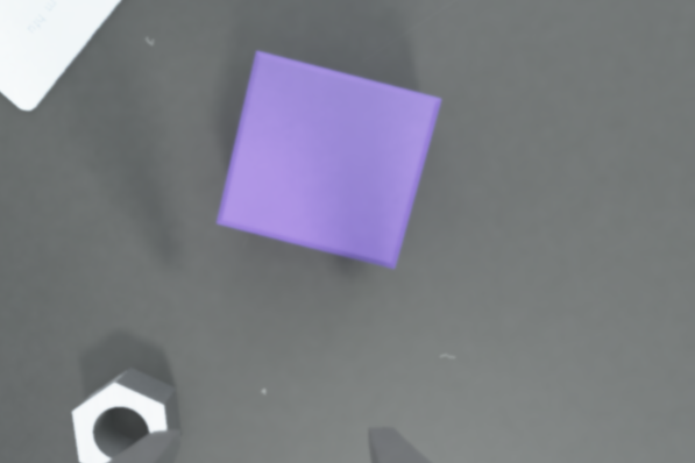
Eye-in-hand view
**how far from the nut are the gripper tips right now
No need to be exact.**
Around 51 mm.

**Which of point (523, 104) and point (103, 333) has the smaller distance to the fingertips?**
Point (103, 333).

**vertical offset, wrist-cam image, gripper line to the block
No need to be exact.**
64 mm up.

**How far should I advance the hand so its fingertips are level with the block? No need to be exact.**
Around 9 mm.

